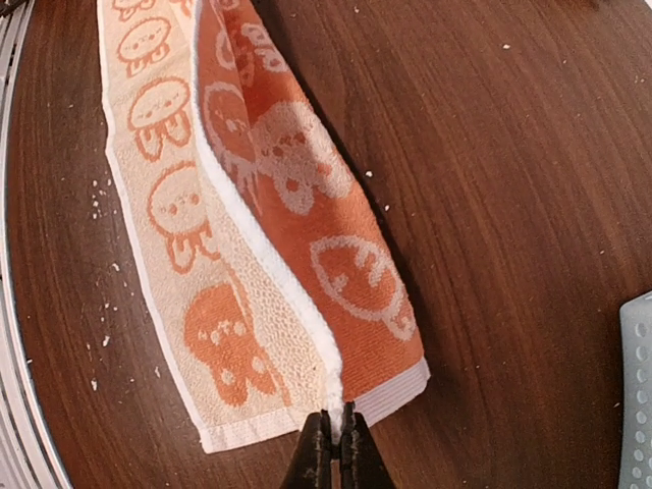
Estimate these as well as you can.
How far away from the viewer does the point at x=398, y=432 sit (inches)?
It's 6.5 in away.
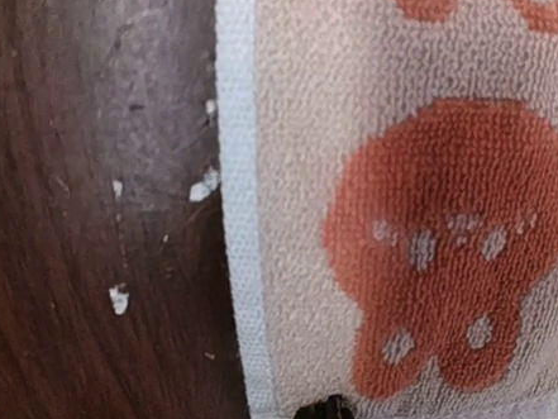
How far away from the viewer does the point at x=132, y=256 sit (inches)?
It's 3.1 in away.
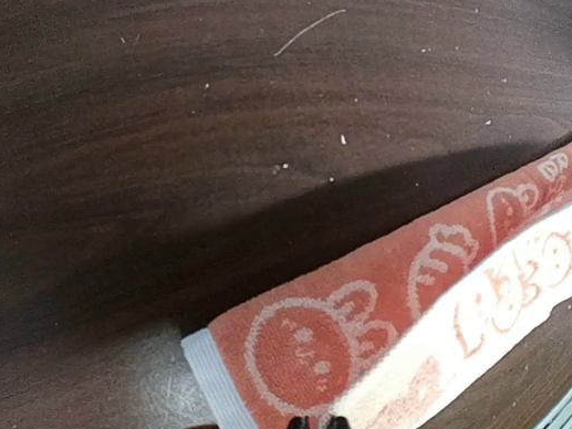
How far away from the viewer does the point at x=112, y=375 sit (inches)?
It's 5.5 in away.
